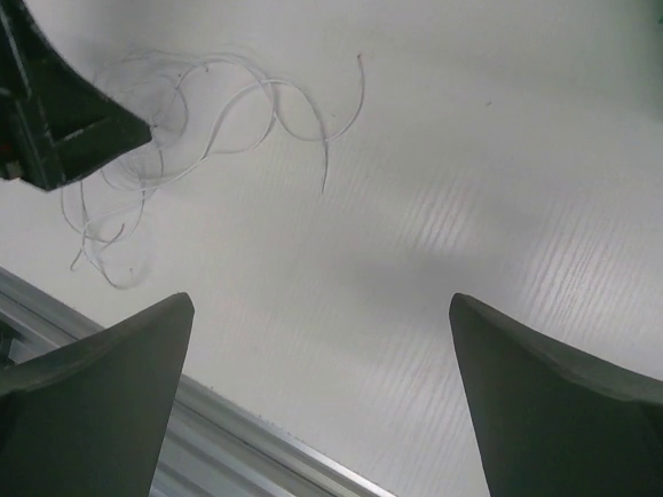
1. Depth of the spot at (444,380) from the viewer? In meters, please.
Approx. 0.287 m.
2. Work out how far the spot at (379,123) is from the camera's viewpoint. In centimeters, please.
Approx. 29.7 cm.
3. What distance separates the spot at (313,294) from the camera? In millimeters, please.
Approx. 314 mm.
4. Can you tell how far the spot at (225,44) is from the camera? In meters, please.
Approx. 0.332 m.
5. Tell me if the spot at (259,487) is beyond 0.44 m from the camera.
No.
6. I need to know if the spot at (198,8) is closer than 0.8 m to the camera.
Yes.
